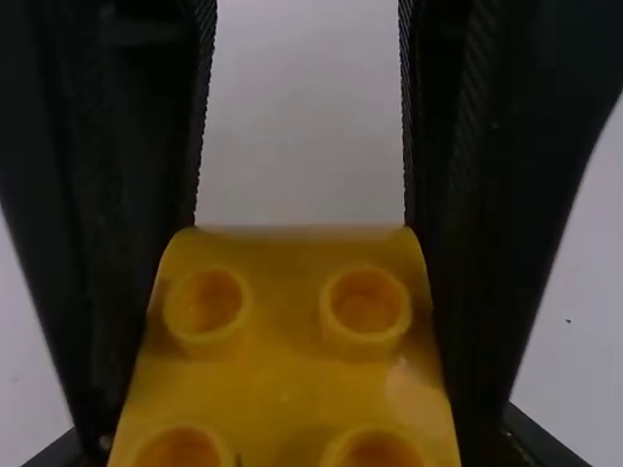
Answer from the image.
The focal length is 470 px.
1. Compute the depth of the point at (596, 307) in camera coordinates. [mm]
117 millimeters
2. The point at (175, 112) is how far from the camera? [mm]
75 millimeters
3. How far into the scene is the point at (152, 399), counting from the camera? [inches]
2.0 inches
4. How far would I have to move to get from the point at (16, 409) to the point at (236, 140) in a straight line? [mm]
100 millimeters
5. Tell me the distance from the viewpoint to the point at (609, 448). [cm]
9.6 centimeters
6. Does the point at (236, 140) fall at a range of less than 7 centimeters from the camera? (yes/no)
no
